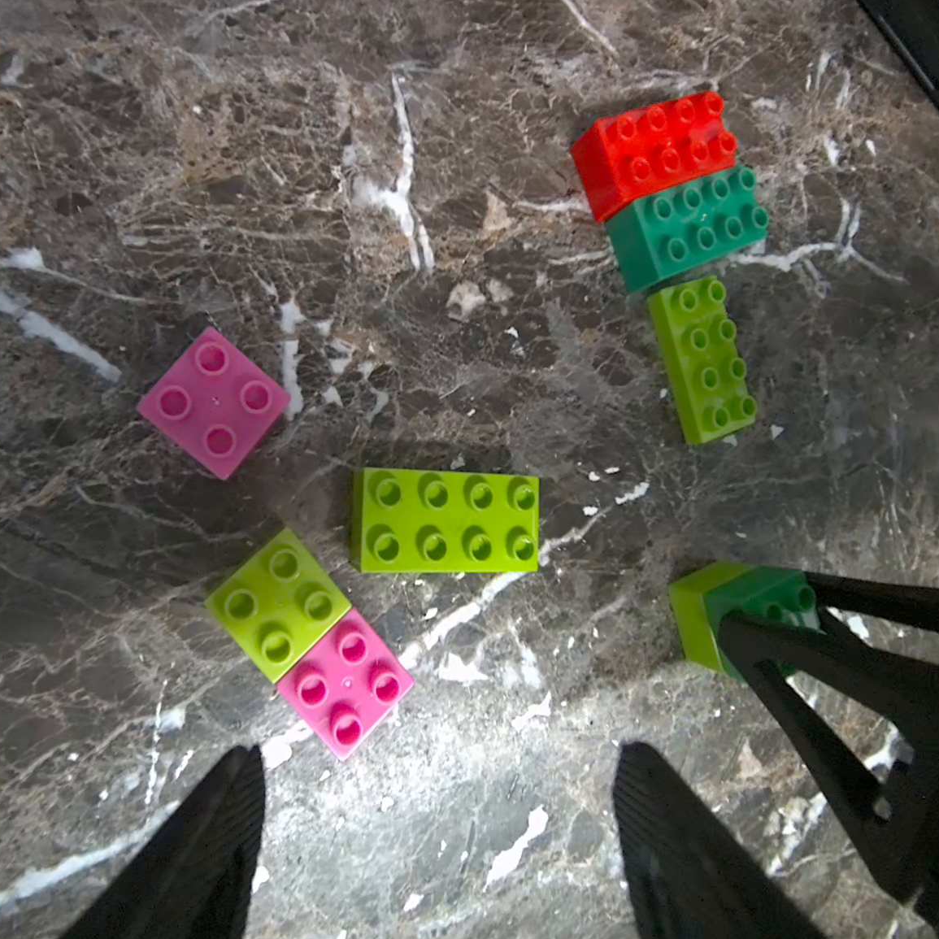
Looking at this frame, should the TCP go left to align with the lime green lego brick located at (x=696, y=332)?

no

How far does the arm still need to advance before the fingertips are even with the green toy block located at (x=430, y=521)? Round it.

~9 centimeters

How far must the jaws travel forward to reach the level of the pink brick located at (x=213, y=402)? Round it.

~9 centimeters

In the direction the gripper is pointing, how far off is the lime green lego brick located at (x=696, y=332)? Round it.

~17 centimeters

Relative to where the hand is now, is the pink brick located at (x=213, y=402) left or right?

left

